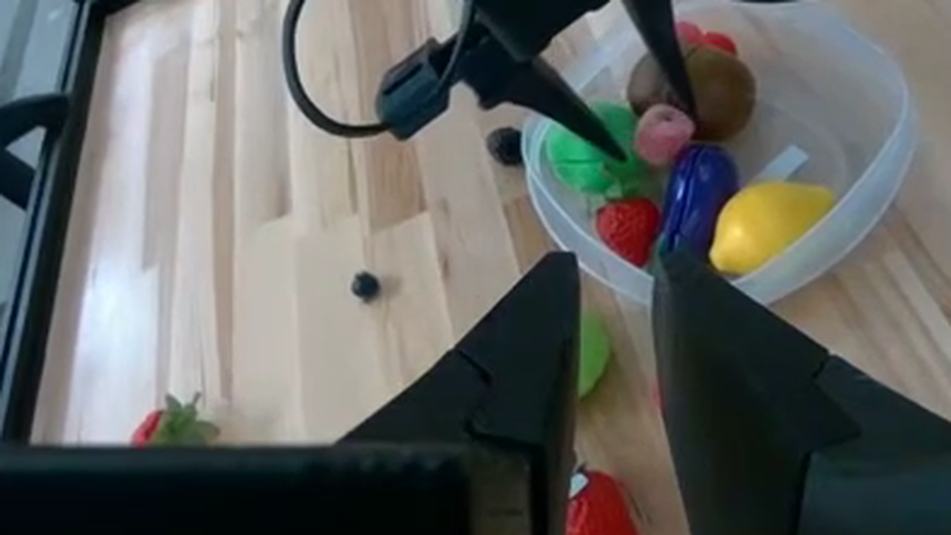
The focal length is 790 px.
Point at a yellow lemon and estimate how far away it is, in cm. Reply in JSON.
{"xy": [775, 209], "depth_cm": 33.0}
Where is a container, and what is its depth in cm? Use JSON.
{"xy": [833, 102], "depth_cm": 41.5}
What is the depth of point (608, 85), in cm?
46.9
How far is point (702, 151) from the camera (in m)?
0.378
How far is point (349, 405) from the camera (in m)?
0.406
